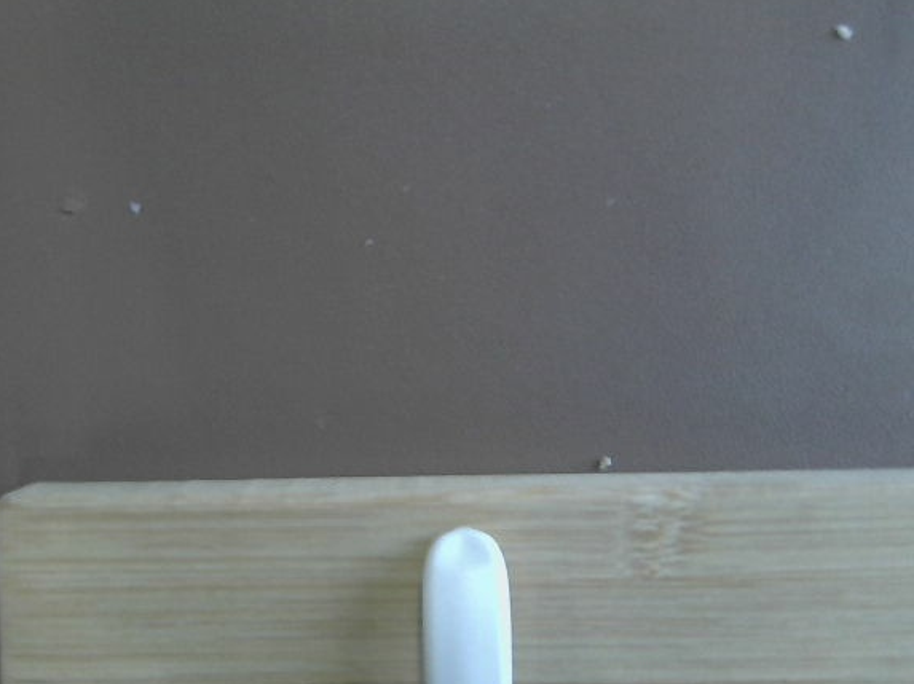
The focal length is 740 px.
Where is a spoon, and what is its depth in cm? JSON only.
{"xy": [464, 632], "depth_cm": 14.3}
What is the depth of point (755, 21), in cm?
16.8
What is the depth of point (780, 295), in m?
0.17
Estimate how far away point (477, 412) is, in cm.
17.3
